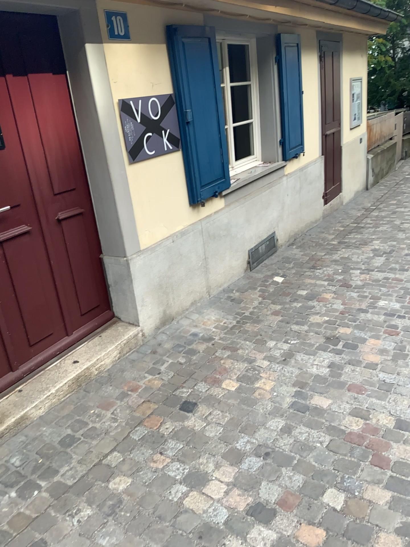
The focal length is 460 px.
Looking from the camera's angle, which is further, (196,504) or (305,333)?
(305,333)

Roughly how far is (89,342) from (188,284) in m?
0.98

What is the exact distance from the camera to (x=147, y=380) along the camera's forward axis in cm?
278

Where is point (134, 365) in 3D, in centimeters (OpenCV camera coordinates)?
(-45, 63, 294)

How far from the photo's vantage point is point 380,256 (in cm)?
488

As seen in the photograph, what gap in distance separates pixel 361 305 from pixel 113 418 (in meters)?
2.22

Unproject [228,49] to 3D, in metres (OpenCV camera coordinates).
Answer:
(0.23, -2.02, 4.22)

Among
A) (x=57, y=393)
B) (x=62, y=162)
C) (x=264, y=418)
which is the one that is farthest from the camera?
(x=62, y=162)

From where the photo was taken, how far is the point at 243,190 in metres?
4.44

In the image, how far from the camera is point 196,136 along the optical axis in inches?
139

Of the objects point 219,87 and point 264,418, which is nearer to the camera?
point 264,418

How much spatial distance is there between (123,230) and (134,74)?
3.29 feet

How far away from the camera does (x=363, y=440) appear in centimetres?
215

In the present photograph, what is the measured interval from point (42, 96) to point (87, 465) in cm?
197

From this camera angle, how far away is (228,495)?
189cm

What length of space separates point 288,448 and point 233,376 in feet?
2.34

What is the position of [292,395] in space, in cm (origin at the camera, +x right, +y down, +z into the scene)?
(49, 71, 255)

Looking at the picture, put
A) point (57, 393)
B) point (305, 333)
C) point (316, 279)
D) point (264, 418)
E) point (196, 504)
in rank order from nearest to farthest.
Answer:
point (196, 504), point (264, 418), point (57, 393), point (305, 333), point (316, 279)

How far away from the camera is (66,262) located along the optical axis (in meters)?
2.87

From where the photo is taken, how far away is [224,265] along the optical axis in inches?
164

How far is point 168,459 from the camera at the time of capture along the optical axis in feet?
6.98

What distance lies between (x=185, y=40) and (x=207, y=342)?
217 cm
